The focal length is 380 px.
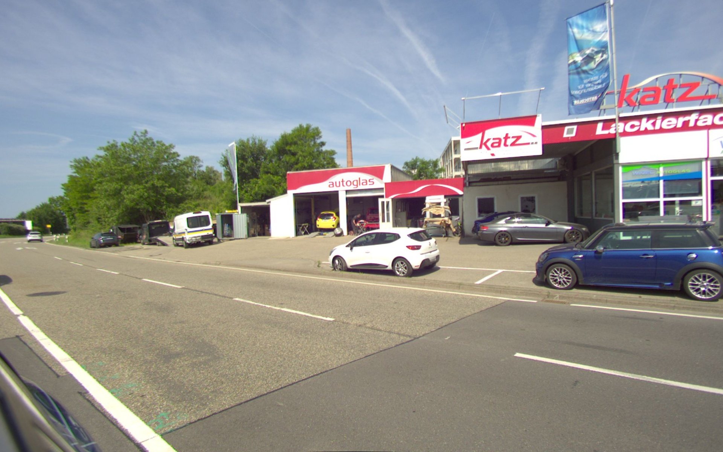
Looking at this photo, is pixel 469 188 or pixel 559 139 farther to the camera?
pixel 469 188

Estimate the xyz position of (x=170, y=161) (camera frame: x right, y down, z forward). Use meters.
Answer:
(-22.53, -7.47, 45.67)

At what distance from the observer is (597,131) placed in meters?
13.9

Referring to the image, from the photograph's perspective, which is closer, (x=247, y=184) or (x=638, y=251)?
(x=638, y=251)

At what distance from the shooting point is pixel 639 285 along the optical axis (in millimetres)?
7716

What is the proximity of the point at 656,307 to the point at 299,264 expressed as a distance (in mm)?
12330

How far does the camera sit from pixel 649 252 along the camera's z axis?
7.53 meters

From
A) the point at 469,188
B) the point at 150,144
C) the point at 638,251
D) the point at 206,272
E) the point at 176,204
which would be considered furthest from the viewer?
the point at 176,204

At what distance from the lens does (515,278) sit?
1047 centimetres

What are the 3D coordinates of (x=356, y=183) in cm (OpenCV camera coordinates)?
(0, -287, 2683)

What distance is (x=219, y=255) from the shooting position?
22754mm

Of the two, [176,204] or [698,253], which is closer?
[698,253]

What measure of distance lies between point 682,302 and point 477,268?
5591 mm

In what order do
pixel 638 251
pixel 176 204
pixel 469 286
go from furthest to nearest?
pixel 176 204 > pixel 469 286 > pixel 638 251

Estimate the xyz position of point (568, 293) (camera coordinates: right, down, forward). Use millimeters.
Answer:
(4782, 1513, 8475)

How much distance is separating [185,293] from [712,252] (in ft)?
38.1

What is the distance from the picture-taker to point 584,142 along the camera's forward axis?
14012 millimetres

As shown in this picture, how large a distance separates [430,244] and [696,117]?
410 inches

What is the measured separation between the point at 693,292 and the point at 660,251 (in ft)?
2.84

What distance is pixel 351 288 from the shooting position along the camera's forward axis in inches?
413

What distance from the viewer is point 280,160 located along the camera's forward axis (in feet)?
132

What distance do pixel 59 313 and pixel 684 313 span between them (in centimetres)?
1140

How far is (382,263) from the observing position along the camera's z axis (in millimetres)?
11741
